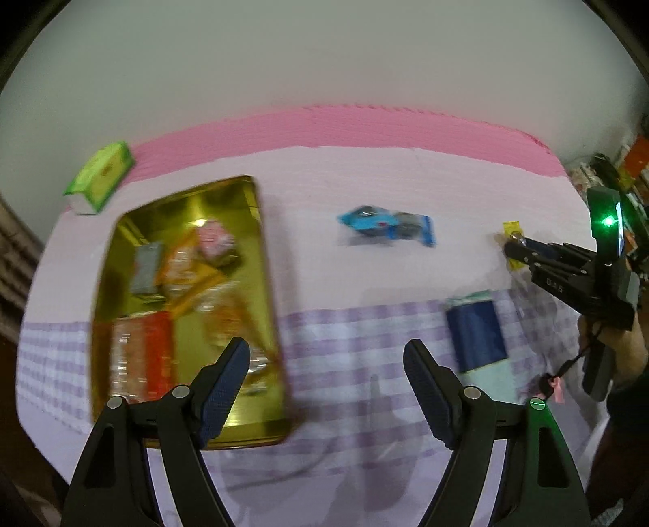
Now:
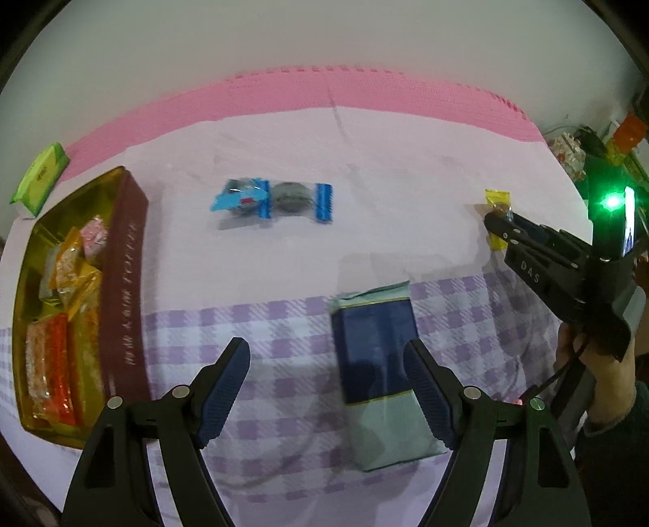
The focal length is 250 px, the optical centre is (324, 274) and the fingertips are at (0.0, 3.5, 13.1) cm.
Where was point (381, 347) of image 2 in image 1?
[482, 335]
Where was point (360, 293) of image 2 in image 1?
[466, 296]
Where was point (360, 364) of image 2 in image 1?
[471, 345]
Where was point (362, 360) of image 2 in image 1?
[472, 344]
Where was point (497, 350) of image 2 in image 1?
[527, 345]
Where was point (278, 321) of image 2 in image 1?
[411, 316]
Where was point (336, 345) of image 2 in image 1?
[452, 333]
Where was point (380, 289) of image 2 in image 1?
[476, 294]
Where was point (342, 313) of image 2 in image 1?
[456, 310]
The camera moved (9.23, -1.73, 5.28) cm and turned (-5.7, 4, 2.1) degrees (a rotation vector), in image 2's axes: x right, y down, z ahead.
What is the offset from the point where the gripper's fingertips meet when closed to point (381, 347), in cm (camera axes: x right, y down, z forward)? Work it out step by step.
Same point in image 1: (482, 335)
Lens distortion: too large to triangulate
Depth ≈ 14.3 cm
Right of the camera ≈ 3.4 cm
Down from the camera ≈ 4.4 cm
From the fingertips = (right, down, depth) - fingertips = (3.4, 4.4, 14.3) - (0.0, 3.5, 13.1) = (3.4, 0.9, 1.2) cm
Between the fingers? maybe
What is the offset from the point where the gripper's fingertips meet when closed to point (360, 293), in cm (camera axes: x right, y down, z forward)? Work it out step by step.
Same point in image 1: (466, 296)
Lens distortion: too large to triangulate
Depth ≈ 15.8 cm
Right of the camera = (x - centre x) × depth / focal length = (360 - 324) × 15.8 / 250 = 2.3 cm
Down from the camera = (y - centre y) × depth / focal length = (293 - 274) × 15.8 / 250 = 1.2 cm
From the fingertips = (right, down, depth) - fingertips = (2.3, 1.2, 15.8) - (0.0, 3.5, 13.1) = (2.3, -2.3, 2.7) cm
Between the fingers? no
